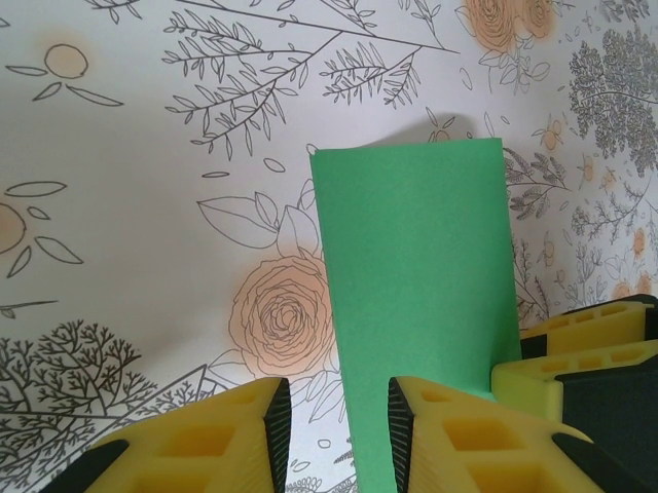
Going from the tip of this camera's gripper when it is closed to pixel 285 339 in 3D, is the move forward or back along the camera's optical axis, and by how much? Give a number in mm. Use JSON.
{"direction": "forward", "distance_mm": 33}

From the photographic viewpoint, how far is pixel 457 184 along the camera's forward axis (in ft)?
0.541

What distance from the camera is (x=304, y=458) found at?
0.131 meters

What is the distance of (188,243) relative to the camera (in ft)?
0.361

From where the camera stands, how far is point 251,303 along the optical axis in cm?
12.1

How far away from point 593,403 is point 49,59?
18.5 centimetres

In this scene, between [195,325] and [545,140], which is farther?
[545,140]

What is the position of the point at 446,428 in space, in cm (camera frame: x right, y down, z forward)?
(2.0, 3.1, 6.8)

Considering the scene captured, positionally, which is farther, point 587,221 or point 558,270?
point 587,221

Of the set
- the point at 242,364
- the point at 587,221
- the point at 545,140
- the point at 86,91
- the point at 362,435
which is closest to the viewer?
the point at 86,91

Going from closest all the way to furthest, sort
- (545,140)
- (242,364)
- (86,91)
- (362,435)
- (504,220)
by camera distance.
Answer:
(86,91), (242,364), (362,435), (504,220), (545,140)

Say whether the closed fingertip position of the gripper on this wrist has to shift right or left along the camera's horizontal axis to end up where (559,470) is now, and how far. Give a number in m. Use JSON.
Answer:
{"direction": "right", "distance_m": 0.029}

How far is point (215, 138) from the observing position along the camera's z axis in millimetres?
114

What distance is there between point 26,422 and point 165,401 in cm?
3.0

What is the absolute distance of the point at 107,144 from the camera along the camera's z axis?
99 millimetres

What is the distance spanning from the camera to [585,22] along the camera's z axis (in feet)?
0.793

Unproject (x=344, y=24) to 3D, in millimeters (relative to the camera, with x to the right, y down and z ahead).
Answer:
(4, -78, 139)

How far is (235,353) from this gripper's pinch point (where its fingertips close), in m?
0.039

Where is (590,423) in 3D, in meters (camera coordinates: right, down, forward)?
(0.088, 0.060, 0.135)

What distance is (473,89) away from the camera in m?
0.180

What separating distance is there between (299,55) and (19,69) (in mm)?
75

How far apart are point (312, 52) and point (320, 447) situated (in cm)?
13.2

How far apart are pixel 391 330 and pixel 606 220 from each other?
0.198 m

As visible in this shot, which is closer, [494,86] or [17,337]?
[17,337]

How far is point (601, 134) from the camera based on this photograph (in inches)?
10.07

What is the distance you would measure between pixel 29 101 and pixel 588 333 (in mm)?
215

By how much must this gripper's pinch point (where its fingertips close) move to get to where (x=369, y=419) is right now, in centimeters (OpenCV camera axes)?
(1.2, 2.9, 5.3)
